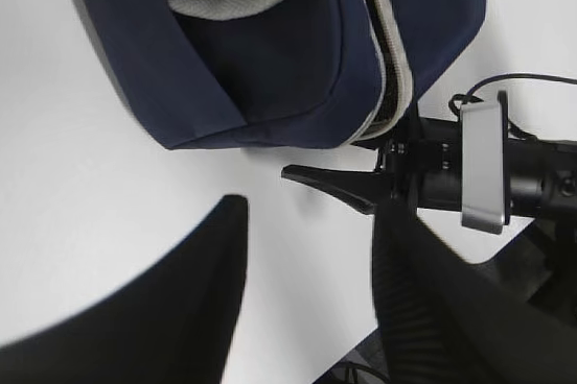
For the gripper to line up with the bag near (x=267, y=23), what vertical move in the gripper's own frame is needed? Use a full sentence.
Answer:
In tool coordinates, the vertical delta from the gripper's pointing axis to the bag near (x=267, y=23) is 0.035 meters up.
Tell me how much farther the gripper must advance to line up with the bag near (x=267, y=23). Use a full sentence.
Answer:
Looking down the gripper's axis, the fingertips are behind the bag near (x=267, y=23) by 0.104 meters.
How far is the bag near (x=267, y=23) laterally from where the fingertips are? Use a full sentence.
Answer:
Laterally, the bag near (x=267, y=23) lies away from the gripper tips by 0.019 meters to the left.
